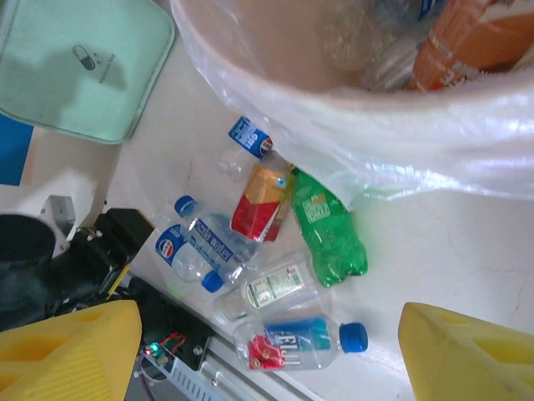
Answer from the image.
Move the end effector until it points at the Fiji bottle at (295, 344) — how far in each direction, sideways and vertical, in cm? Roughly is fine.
right by 3 centimeters; down by 24 centimeters

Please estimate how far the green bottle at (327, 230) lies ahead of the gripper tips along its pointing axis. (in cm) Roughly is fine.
24 centimeters

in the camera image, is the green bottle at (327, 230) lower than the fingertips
no

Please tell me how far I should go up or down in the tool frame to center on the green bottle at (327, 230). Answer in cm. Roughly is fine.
down by 12 centimeters

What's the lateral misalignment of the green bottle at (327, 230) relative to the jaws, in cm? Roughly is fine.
right by 6 centimeters

